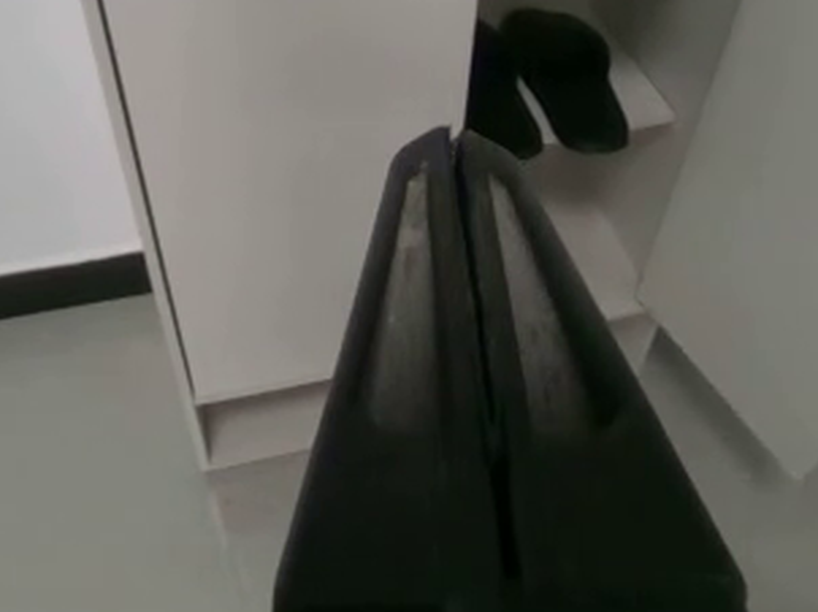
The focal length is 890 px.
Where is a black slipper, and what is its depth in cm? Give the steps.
Position in the image: (556, 47)
Opposite edges: (537, 98), (609, 55)
Size in pixels = sqrt((609 - 537)^2 + (98 - 55)^2) = 84 px
Actual size ≈ 9.5 cm
Depth = focal length * actual size / size in pixels = 890 * 9.5 / 84 = 100.7 cm
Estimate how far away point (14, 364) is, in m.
1.15
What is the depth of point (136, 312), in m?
1.21
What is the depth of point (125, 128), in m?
0.64
